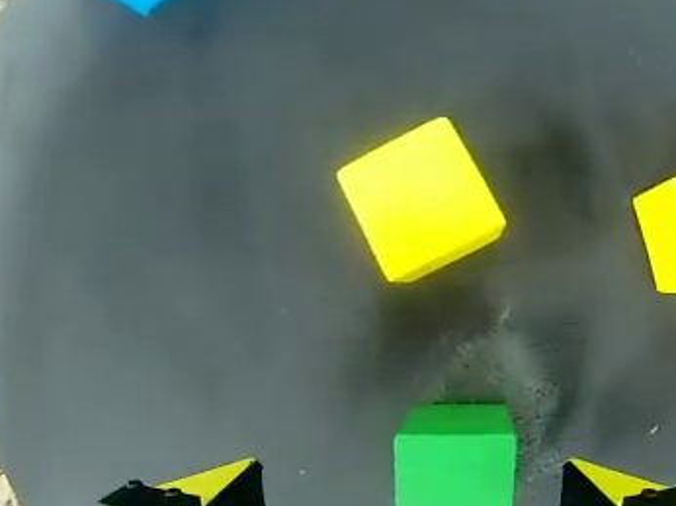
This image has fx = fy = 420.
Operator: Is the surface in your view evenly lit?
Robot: No, it is uneven, with dark smudgy patches in some places and paler areas in others.
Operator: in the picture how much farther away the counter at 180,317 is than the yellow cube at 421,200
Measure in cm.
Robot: 5.6 centimeters
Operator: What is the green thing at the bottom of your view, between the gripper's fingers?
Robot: A green block
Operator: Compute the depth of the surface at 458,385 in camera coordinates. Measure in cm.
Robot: 11.0 centimeters
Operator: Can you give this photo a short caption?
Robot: Brightly coloured blocks lie on a dark grey surface in front of a robot's gripper.
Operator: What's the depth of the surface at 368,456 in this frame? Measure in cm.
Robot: 11.8 centimeters
